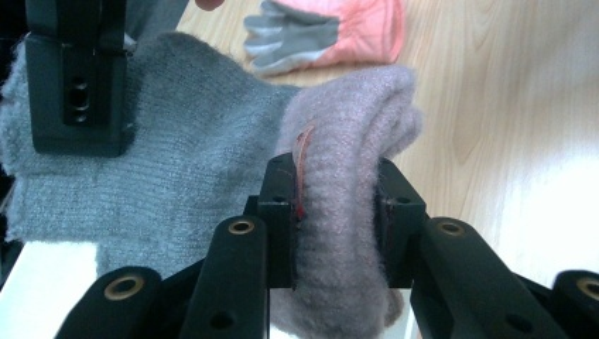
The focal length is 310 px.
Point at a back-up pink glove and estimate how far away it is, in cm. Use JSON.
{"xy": [311, 33], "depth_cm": 36.0}
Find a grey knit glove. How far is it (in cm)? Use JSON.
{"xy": [74, 208], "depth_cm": 14.0}
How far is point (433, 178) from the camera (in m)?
0.284
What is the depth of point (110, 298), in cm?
5.3
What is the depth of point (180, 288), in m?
0.064
